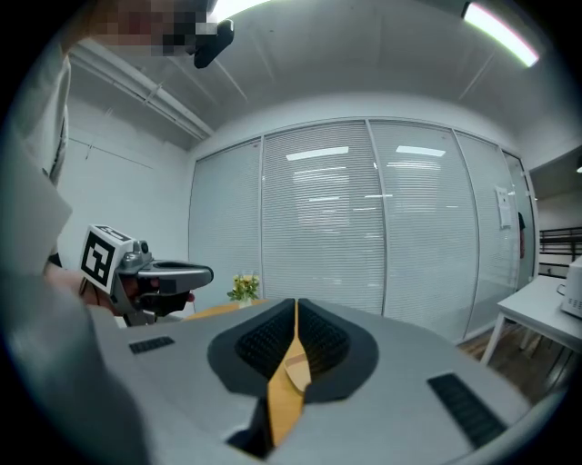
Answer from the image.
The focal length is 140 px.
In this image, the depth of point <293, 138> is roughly 121 centimeters.
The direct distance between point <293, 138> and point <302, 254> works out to 112 centimeters.
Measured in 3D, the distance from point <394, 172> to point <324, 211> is 70 centimeters.
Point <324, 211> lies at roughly 110 centimeters from the camera.
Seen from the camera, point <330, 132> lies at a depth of 111 centimeters.
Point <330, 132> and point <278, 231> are 106 centimeters apart.
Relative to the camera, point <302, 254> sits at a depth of 113 centimeters.
